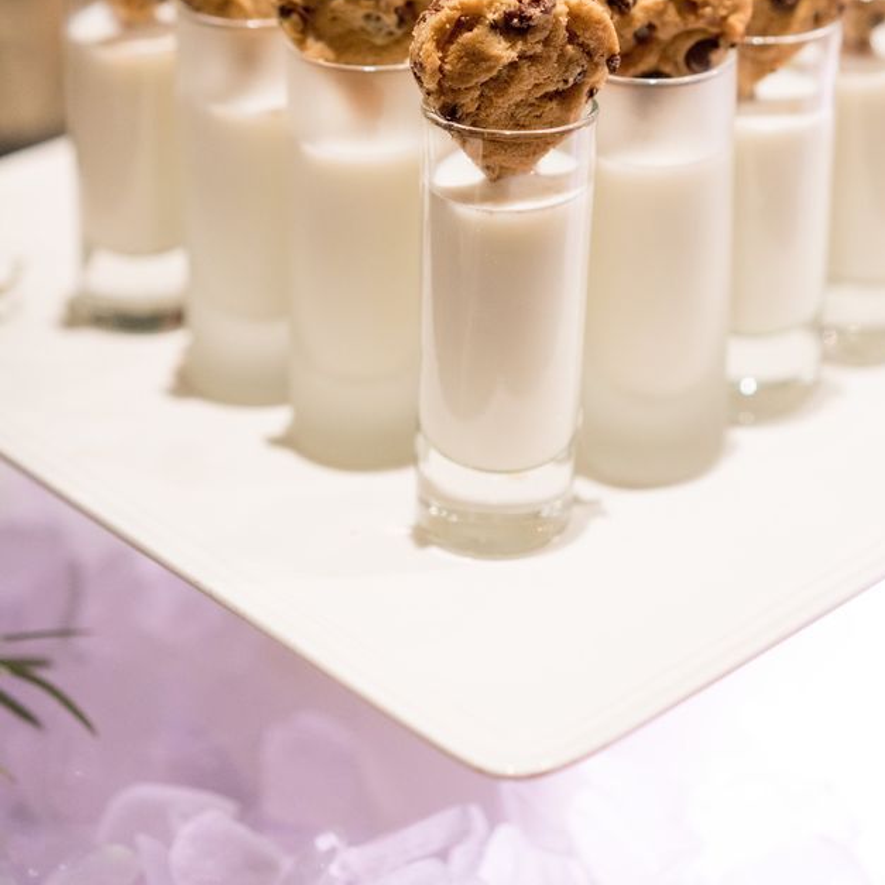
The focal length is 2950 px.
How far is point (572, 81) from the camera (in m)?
0.701
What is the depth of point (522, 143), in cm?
70.5
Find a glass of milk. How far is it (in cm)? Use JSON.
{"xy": [501, 338], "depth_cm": 72.0}
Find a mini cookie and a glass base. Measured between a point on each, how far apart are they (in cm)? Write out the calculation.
Mini cookie: at (511, 65), depth ≈ 69.1 cm
Glass base: at (493, 504), depth ≈ 74.2 cm
Offset across the image ≈ 11.0 cm
Depth offset = 74.2 - 69.1 = 5.1 cm
Straight-line distance = sqrt(offset across the image^2 + depth offset^2) = sqrt(11.0^2 + 5.1^2) = 12.1 cm
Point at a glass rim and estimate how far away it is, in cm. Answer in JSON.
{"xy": [513, 131], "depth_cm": 70.1}
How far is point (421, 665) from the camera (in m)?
0.701
